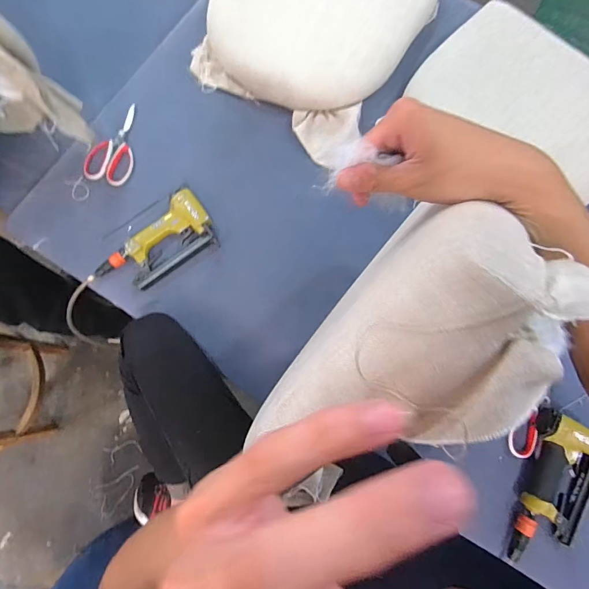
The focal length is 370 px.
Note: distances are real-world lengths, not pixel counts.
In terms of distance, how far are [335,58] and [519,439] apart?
826mm

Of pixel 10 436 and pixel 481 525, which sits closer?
pixel 481 525

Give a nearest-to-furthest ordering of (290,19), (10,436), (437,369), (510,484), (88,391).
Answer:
1. (437,369)
2. (510,484)
3. (290,19)
4. (10,436)
5. (88,391)

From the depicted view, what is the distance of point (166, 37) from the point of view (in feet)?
2.816

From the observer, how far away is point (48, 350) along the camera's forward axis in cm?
143.9

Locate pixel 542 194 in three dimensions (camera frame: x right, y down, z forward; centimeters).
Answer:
(16.8, -6.7, 25.2)

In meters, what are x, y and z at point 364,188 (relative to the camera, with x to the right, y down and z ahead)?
(0.055, -0.084, 0.295)

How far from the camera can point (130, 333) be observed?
0.642m

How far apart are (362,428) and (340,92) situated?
2.731ft

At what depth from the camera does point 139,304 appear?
0.734 m

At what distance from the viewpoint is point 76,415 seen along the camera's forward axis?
4.661ft

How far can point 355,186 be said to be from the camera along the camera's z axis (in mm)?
296

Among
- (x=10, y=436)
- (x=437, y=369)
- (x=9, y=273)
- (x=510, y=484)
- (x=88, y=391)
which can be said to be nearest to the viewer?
(x=437, y=369)

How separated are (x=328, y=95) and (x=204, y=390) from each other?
64.8 centimetres

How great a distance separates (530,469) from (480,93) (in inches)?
29.43

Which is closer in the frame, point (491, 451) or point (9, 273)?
point (491, 451)

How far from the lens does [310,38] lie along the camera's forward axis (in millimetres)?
764

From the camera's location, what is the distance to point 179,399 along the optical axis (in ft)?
2.101

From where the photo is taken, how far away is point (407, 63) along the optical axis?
83.1 centimetres

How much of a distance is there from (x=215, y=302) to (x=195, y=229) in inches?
5.96

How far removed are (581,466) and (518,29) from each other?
2.989 ft

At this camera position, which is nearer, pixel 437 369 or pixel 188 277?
pixel 437 369

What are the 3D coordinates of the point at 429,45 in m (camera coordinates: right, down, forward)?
(0.306, -0.562, 0.841)
